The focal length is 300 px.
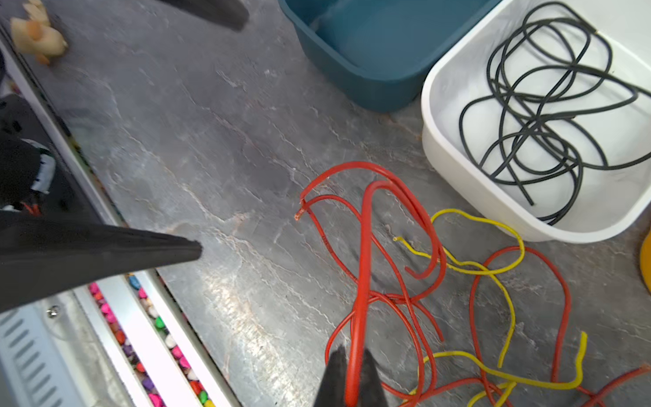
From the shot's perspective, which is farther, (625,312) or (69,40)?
(69,40)

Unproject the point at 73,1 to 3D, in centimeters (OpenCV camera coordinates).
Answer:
(-31.2, -23.5, 39.1)

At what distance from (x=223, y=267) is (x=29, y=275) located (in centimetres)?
18.0

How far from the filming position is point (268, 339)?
0.815 ft

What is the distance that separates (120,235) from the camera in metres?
0.125

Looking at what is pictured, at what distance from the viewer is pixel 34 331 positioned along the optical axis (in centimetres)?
27.6

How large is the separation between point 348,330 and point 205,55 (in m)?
0.310

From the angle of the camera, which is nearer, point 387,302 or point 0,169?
point 387,302

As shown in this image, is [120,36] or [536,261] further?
[120,36]

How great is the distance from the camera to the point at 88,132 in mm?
331

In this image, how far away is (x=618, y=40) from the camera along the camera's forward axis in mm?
266

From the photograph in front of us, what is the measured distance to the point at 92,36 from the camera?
1.213 feet

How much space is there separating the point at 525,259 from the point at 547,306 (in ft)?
0.121

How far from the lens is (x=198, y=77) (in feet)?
1.091

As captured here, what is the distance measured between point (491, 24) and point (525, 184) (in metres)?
0.129

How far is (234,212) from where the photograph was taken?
283mm

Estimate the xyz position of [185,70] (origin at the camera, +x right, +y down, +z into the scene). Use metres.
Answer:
(-0.153, -0.138, 0.338)

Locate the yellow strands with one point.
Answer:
(551, 386)
